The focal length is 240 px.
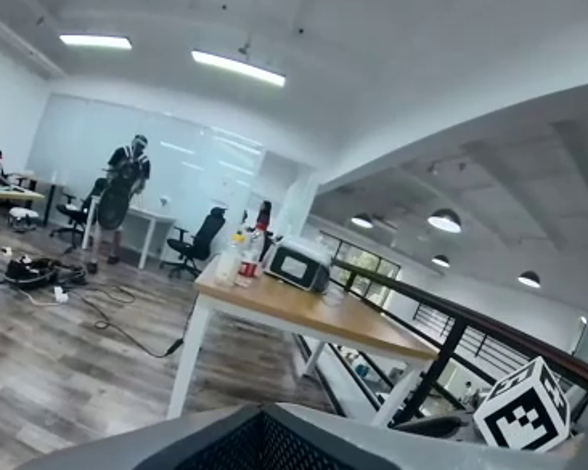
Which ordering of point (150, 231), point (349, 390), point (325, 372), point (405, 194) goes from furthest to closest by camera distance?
point (405, 194)
point (150, 231)
point (325, 372)
point (349, 390)

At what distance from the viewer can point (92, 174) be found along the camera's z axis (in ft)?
11.12

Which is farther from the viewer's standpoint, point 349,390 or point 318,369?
point 318,369

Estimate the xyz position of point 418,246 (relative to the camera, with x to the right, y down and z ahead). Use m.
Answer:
(3.557, 0.236, 6.700)

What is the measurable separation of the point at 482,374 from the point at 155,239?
4272mm

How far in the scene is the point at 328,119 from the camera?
4.27m

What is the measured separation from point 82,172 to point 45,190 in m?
0.75

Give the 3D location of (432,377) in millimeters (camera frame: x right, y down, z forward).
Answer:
(753, 711, 1059)

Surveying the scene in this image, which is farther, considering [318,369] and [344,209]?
[344,209]

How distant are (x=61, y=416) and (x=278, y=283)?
118.2 cm

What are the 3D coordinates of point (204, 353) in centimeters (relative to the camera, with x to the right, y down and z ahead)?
(-64.7, 86.2, 155.1)

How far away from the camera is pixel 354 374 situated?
5.430 feet

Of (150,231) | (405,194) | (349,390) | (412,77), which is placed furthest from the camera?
(405,194)

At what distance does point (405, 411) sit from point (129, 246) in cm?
432.2

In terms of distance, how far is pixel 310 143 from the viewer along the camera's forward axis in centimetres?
426.0

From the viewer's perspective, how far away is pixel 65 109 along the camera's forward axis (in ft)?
10.66

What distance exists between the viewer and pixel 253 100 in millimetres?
4035

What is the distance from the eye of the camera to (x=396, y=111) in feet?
8.28

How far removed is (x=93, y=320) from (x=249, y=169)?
3.34 meters

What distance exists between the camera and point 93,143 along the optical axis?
340.4 cm

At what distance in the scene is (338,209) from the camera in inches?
255.44

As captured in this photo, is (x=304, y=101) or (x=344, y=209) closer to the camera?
(x=304, y=101)

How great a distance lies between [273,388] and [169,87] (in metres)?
4.78
